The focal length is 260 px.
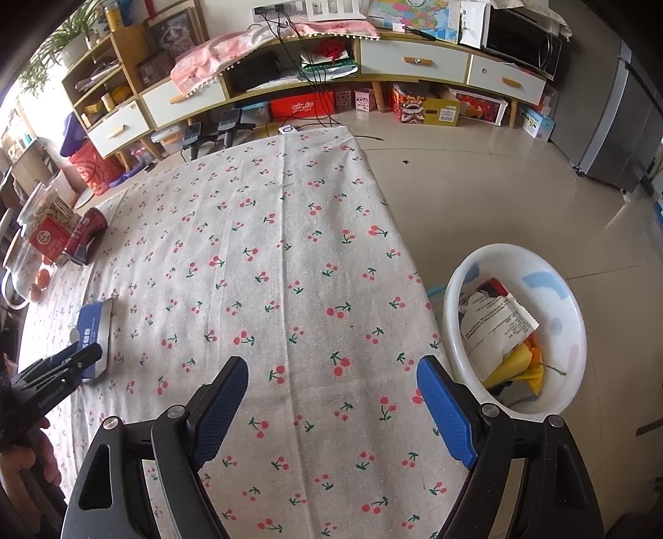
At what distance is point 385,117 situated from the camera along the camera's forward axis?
3.022ft

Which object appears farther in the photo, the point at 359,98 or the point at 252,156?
the point at 359,98

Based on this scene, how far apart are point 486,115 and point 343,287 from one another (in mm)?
1362

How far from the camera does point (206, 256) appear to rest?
0.234 meters

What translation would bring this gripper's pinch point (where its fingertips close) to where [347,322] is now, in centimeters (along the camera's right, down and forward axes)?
(0.9, -1.3, 6.5)

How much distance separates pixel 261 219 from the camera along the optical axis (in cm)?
24.7

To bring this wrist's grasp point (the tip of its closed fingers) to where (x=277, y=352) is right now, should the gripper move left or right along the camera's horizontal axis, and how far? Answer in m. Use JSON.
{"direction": "left", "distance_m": 0.044}

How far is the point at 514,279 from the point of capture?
0.257m

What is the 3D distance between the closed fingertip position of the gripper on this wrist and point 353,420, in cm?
6.3

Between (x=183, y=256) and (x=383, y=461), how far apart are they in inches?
10.45

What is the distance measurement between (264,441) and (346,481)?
0.213ft

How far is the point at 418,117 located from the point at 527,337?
1.024 meters

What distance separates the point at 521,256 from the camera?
23.1cm

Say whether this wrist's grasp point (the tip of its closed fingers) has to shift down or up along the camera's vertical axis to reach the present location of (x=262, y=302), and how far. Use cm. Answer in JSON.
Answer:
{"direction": "up", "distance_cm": 2.8}

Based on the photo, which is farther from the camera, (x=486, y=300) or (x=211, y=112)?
(x=211, y=112)

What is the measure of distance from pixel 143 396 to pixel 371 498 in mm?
210

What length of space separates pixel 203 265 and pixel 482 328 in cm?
28.2

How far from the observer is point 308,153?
0.293 meters

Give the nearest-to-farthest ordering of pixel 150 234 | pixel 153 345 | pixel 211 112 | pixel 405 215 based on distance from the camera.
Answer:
pixel 153 345
pixel 150 234
pixel 405 215
pixel 211 112

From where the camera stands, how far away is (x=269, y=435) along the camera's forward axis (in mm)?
158

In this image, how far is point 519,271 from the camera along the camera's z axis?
0.246 meters

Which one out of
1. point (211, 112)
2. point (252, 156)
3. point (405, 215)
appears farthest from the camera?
point (211, 112)

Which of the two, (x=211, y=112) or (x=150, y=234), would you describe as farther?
(x=211, y=112)

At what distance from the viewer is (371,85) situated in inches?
33.35

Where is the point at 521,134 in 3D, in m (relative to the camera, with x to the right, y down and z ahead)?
(1.028, -0.860, 0.902)

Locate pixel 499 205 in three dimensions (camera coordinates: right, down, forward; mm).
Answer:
(533, -276, 660)

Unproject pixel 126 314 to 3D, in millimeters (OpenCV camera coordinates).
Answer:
(-229, 25, 214)
